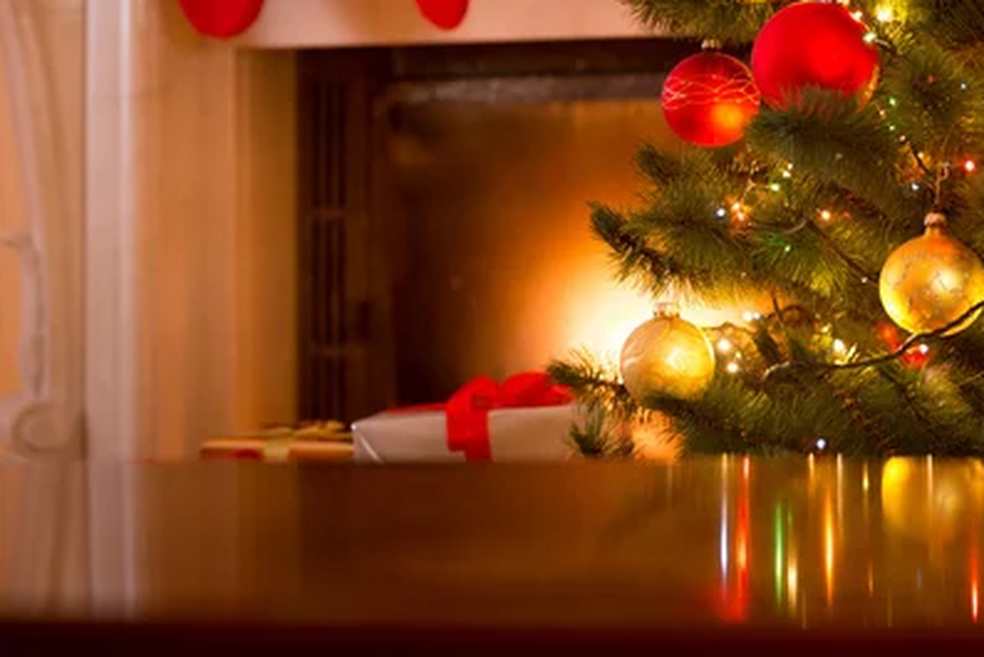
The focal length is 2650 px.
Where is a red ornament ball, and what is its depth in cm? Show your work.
Position in the image: (814, 53)
Opposite edges: (754, 55), (876, 53)
Size in pixels = sqrt((876 - 754)^2 + (55 - 53)^2) = 122 px
Actual size: about 9.4 cm
Distance from the camera = focal length * actual size / size in pixels = 2650 * 9.4 / 122 = 204.2 cm
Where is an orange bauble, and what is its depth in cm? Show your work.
Position in the image: (710, 100)
Opposite edges: (667, 122), (752, 75)
Size in pixels = sqrt((752 - 667)^2 + (122 - 75)^2) = 97 px
Actual size: about 8.0 cm
Distance from the camera = focal length * actual size / size in pixels = 2650 * 8.0 / 97 = 218.6 cm
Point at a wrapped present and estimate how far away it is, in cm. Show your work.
Position in the image: (474, 425)
Opposite edges: (355, 442), (573, 412)
Size in pixels = sqrt((573 - 355)^2 + (442 - 412)^2) = 220 px
Actual size: about 21.8 cm
Distance from the camera = focal length * actual size / size in pixels = 2650 * 21.8 / 220 = 262.6 cm
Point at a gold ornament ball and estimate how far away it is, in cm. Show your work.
Position in the image: (930, 281)
Opposite edges: (893, 321), (965, 246)
Size in pixels = sqrt((965 - 893)^2 + (321 - 246)^2) = 104 px
Actual size: about 7.7 cm
Distance from the camera = focal length * actual size / size in pixels = 2650 * 7.7 / 104 = 196.2 cm
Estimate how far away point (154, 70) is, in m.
3.58
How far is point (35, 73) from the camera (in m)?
3.60
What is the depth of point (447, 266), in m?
3.70
